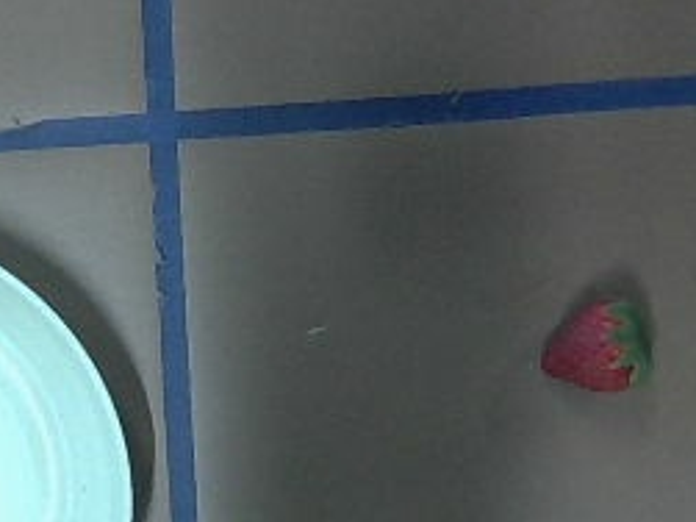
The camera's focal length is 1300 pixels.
I need to know whether the strawberry @ (600, 351) is narrow enough for fingers that open to 50 millimetres. Is it? Answer in JSON.
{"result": true}
To sit in the horizontal centre of the image, should the strawberry @ (600, 351) move right or left? Answer in JSON.
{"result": "left"}
